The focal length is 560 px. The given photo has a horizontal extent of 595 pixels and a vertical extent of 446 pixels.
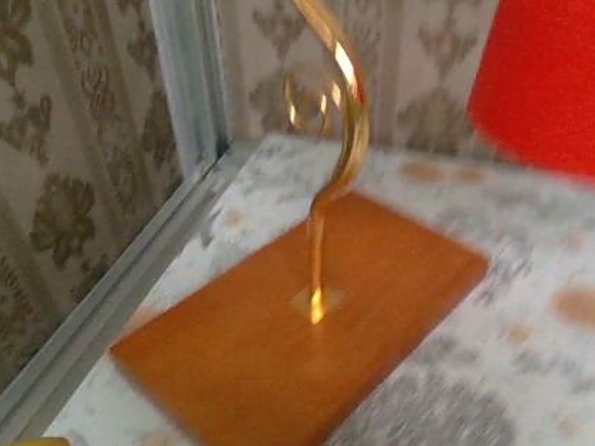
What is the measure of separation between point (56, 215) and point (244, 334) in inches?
6.88

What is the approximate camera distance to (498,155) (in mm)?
489

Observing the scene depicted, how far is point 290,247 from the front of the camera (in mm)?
375

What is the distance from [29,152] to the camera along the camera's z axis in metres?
0.370

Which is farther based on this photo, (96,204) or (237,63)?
(237,63)

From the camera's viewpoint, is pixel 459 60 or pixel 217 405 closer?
pixel 217 405

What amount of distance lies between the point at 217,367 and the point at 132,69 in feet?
0.890

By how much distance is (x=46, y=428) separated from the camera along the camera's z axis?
0.300 m

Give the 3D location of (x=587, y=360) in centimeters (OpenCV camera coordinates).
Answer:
(17.1, 8.1, 31.2)

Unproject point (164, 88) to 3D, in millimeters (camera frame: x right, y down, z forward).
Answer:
(-116, -117, 507)

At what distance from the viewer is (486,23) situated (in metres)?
0.433

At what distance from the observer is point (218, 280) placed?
35.3cm

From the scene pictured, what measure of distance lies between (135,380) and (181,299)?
0.076 metres

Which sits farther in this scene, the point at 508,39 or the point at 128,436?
the point at 128,436

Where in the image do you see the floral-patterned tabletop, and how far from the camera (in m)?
[568, 399], 0.292 m

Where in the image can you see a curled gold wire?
(327, 98)

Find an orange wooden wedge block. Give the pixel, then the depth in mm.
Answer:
(303, 334), 316 mm

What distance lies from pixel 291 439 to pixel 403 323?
3.79 inches

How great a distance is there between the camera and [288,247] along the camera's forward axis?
37.5 cm

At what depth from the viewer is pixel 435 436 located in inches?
10.97
